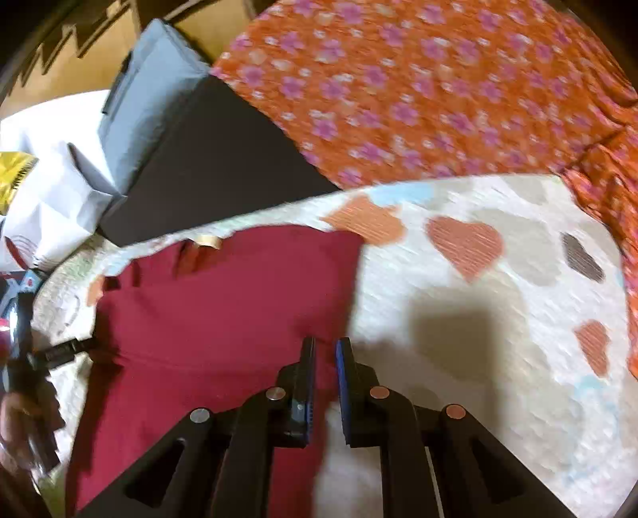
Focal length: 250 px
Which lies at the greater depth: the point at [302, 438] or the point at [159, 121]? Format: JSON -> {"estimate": "point at [159, 121]"}
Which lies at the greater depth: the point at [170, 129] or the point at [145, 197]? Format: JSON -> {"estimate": "point at [145, 197]"}
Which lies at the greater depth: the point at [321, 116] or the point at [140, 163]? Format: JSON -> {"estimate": "point at [140, 163]"}
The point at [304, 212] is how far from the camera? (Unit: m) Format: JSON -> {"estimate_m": 0.336}
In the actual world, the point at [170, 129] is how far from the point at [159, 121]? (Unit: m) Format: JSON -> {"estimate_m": 0.033}
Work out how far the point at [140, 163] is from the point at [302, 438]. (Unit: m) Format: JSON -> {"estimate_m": 0.540}
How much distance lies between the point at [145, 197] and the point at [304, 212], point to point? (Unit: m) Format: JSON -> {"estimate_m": 0.361}
